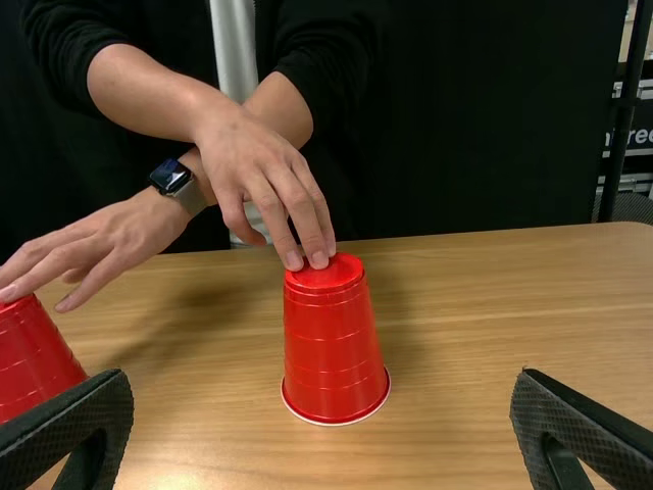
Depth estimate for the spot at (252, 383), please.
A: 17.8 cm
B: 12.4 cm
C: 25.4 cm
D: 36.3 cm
D
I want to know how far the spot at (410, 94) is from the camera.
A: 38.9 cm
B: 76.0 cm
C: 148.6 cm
B
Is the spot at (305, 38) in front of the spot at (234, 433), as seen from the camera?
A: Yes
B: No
B
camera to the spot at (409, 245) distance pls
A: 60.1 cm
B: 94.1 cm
A
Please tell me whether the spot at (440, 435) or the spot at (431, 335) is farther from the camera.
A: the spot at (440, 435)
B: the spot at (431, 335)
B
